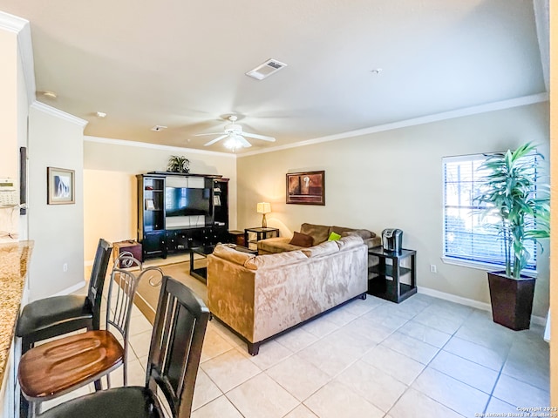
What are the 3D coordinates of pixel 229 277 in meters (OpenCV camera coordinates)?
(-0.51, 0.70, 2.94)

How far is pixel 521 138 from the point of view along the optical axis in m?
3.40

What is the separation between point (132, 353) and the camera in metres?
2.69

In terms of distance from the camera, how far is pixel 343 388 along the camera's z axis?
7.30 ft

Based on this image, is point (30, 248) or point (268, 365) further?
point (268, 365)

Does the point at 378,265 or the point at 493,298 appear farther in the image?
the point at 378,265

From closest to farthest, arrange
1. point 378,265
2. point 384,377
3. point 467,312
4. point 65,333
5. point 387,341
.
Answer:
point 65,333, point 384,377, point 387,341, point 467,312, point 378,265

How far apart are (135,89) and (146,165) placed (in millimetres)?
3547

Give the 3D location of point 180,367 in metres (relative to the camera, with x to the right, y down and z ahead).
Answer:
(-0.39, 0.63, 1.13)

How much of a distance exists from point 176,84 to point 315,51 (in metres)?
1.50

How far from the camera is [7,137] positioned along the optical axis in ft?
6.65

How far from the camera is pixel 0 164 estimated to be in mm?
1998

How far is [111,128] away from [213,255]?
3.27 meters

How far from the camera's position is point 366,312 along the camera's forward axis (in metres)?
3.64

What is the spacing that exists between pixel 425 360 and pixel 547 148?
2.77 meters

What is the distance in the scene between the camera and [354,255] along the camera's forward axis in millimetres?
3760

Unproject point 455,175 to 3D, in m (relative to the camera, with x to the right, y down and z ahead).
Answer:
(2.46, -0.47, 3.98)

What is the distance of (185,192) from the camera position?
6.67m

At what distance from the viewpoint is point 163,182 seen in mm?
6145

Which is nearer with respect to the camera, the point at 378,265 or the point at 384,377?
the point at 384,377

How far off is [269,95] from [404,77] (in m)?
1.43

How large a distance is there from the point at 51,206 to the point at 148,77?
249cm

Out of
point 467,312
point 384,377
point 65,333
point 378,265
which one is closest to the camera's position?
point 65,333
